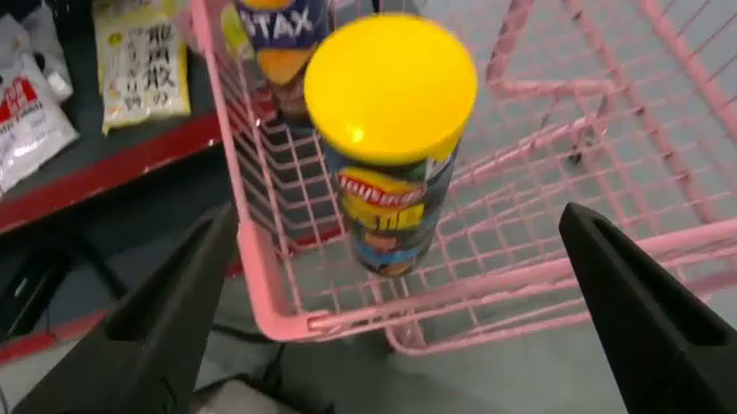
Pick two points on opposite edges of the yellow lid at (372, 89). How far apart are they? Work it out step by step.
True size ≈ 6.8 cm
Edges: (305, 89), (476, 89)
Apparent size = 476 - 305 = 171 px
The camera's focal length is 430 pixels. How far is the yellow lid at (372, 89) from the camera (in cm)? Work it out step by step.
Distance = focal length * true size / apparent size = 430 * 6.8 / 171 = 17.1 cm
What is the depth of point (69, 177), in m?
0.611
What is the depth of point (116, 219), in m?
1.053
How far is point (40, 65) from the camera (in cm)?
62.8
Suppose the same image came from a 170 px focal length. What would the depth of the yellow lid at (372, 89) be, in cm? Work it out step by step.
Distance = focal length * true size / apparent size = 170 * 6.8 / 171 = 6.8 cm
